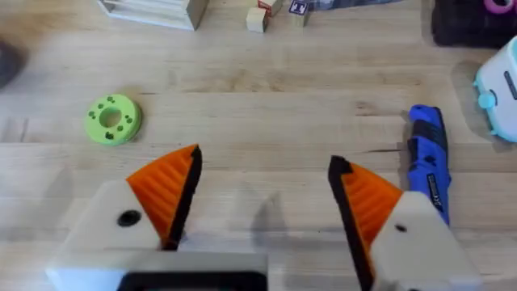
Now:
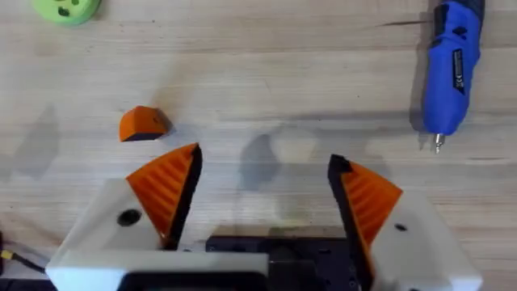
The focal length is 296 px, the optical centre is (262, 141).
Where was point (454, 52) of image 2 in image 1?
[428, 176]
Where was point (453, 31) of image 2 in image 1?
[424, 158]
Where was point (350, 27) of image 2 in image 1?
[340, 153]
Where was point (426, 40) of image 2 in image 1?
[404, 165]
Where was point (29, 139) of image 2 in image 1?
[52, 243]
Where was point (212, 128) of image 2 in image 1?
[220, 237]
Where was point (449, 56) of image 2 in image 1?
[425, 179]
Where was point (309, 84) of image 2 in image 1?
[308, 199]
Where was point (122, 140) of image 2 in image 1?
hidden
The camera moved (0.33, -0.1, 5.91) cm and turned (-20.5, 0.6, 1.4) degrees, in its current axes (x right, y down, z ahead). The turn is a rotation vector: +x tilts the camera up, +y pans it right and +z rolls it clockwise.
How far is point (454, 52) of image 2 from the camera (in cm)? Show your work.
In image 1: (428, 176)
Lens distortion: small
Without the rotation = (428, 176) rotated by (20.5, -0.6, -1.4) degrees = (427, 64)
Disparity in x = 427 - 454 = -27 px
Pixels from centre = 427 - 262 = 165 px
Depth = (focal length · move right - pixels from centre · move ahead) / disparity = (296 · 0.33 - 165 · 5.91) / (-27) = (97.68 - 975.15) / (-27) = -877.47 / (-27) = 32.5 cm
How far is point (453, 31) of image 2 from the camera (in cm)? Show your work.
In image 1: (424, 158)
Lens distortion: small
Without the rotation = (424, 158) rotated by (20.5, -0.6, -1.4) degrees = (427, 45)
Disparity in x = 427 - 453 = -26 px
Pixels from centre = 427 - 262 = 165 px
Depth = (focal length · move right - pixels from centre · move ahead) / disparity = (296 · 0.33 - 165 · 5.91) / (-26) = (97.68 - 975.15) / (-26) = -877.47 / (-26) = 33.7 cm
